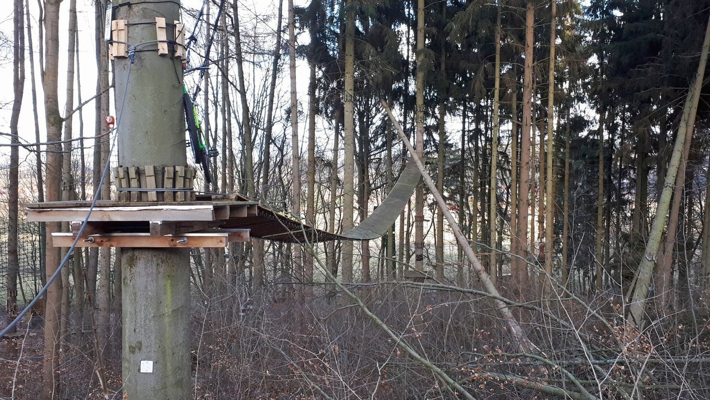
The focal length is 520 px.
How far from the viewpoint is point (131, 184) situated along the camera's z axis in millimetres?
3221

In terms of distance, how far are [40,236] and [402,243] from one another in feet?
30.5

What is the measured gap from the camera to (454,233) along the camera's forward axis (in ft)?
23.3

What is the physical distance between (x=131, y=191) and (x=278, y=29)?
8018 mm

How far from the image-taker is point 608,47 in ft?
36.9

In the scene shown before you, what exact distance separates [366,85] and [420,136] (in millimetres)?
2338

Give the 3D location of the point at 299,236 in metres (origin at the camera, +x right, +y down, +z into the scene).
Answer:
(-0.54, 0.36, 5.09)

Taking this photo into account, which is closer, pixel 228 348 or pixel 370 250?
pixel 228 348

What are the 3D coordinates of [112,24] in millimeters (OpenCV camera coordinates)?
(-1528, -1102, 3262)

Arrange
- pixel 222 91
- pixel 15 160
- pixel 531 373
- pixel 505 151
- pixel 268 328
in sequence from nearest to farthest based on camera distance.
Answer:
1. pixel 531 373
2. pixel 268 328
3. pixel 15 160
4. pixel 222 91
5. pixel 505 151

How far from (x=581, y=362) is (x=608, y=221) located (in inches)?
493

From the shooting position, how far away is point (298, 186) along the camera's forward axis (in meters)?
8.55

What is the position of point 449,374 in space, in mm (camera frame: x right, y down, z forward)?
(752, 1387, 4133)

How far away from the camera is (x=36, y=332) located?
27.4 ft

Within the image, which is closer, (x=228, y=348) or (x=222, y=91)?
(x=228, y=348)

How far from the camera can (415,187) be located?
7.09 metres

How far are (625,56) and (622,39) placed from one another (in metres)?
0.87

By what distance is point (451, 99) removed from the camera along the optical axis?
11789 millimetres

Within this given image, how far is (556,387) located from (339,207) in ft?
29.9

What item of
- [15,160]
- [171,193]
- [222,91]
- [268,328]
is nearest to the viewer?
[171,193]

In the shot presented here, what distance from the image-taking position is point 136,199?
322cm

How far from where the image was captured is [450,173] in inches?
569

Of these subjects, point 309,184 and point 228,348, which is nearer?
point 228,348
